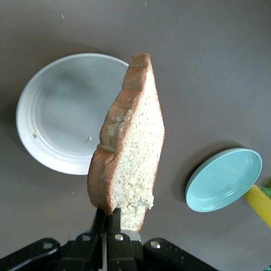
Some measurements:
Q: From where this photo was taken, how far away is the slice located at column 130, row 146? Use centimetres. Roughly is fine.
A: Approx. 15 cm
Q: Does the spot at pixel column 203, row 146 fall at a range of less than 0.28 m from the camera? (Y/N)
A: N
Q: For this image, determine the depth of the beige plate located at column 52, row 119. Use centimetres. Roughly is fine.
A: Approx. 31 cm
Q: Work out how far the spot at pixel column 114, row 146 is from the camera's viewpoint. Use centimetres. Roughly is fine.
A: Approx. 14 cm
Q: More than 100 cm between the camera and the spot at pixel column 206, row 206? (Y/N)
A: N
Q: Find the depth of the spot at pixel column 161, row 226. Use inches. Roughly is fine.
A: Approx. 23 in
